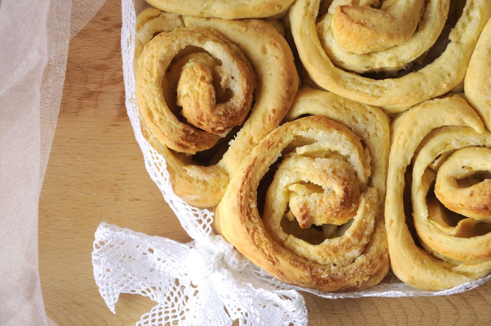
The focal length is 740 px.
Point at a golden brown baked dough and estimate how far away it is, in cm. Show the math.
Pixel: (314, 196)
Endpoints: (292, 283), (340, 98)
Size in the image = √((340 − 292)² + (283 − 98)²) = 191 px
Physical size ≈ 8.0 cm
Depth = focal length × physical size / size in the image = 740 × 8.0 / 191 = 31.0 cm
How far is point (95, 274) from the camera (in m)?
0.339
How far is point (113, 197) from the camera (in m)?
0.351
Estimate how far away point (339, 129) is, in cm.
31.1
